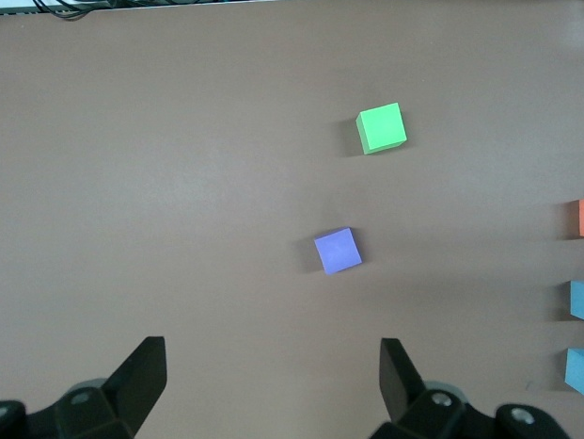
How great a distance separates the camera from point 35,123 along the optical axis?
0.664 meters

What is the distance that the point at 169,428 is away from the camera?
2.196 feet

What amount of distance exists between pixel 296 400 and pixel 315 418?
0.154 feet

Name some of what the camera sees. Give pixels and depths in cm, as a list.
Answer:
- loose purple block (338, 251): 58.0 cm
- green cube (381, 129): 56.8 cm

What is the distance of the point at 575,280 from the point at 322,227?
0.444 m

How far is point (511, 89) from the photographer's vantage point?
0.613 m

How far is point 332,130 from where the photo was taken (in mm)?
633

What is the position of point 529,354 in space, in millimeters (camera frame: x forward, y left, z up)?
(626, -416, -236)

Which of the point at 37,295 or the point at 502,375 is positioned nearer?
the point at 502,375

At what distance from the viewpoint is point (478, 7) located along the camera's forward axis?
2.008 feet

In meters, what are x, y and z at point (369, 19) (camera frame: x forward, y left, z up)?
(0.623, -0.133, 0.344)

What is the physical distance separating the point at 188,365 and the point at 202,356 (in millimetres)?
32

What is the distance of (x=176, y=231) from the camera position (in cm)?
65.5

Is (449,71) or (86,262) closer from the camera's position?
(449,71)

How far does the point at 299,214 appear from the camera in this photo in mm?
642

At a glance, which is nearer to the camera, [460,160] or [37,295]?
[460,160]

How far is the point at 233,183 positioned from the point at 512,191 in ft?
1.586

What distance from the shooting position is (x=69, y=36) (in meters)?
0.655
